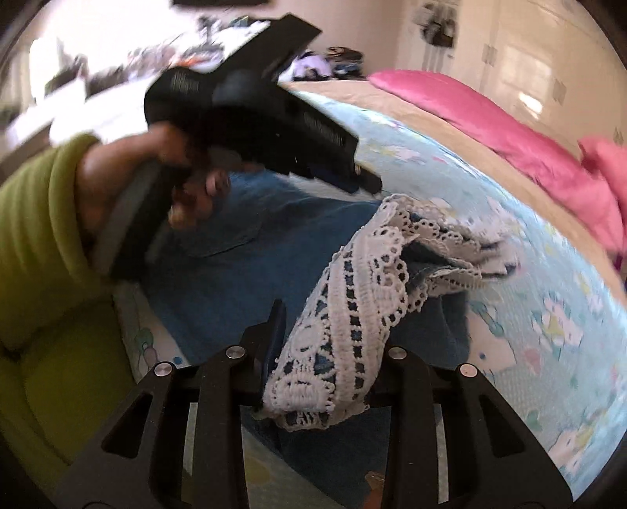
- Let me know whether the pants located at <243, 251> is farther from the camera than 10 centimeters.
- yes
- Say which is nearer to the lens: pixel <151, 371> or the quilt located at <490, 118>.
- pixel <151, 371>
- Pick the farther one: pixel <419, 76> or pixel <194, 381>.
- pixel <419, 76>
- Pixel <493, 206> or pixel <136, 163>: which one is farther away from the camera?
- pixel <493, 206>
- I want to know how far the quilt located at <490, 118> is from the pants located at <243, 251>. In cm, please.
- about 98.9 centimeters
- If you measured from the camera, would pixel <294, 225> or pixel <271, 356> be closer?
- pixel <271, 356>
